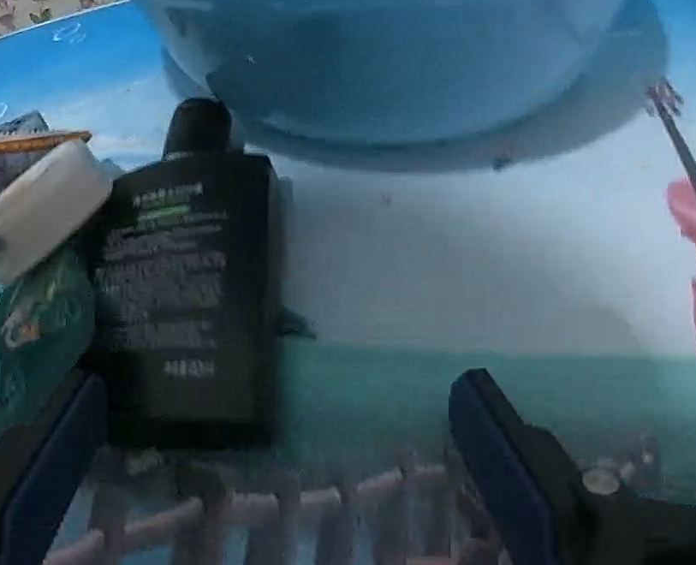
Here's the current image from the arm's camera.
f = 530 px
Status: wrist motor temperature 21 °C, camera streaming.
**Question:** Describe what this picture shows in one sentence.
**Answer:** An open gripper reaches over a surface printed with a scenic picture, where a dark bottle with pale lettering lies beside a green see-through item with a whitish top, with a large bluish rounded object behind.

**Question:** The spot near (37, 211) closer than the spot at pixel (490, 121)?
**Answer:** Yes

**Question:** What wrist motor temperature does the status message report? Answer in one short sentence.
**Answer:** The wrist motor temperature is 21 °C.

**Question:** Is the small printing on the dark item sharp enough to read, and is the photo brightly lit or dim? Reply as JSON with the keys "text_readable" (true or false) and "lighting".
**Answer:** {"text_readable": false, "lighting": "dim"}

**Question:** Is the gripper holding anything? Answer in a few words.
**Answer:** No, its jaws are open.

